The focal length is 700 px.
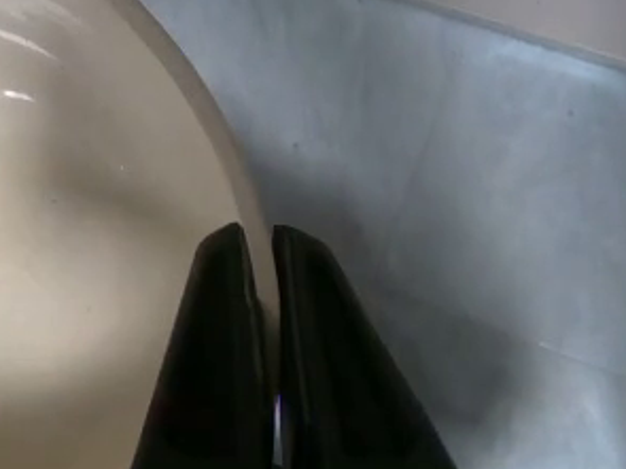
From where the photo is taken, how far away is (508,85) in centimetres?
73.1

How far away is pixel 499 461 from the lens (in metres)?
0.73

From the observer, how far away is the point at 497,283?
0.73 metres

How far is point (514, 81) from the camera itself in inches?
28.77

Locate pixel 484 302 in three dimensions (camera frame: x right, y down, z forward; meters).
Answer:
(0.169, 0.069, 0.732)

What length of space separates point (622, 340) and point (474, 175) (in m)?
0.22

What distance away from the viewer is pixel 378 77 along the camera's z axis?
733mm

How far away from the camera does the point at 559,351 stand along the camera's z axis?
729 millimetres

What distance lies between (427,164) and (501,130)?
0.08m

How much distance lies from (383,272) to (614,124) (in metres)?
0.26

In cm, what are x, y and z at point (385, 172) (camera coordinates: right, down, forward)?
(7.0, -6.3, 73.5)

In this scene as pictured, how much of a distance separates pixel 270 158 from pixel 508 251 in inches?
10.14

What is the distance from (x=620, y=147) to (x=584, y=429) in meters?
0.28

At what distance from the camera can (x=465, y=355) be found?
0.73 meters

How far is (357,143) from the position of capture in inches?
28.94

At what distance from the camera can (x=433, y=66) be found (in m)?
0.73

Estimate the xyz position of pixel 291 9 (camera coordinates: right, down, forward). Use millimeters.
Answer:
(-25, -232, 733)
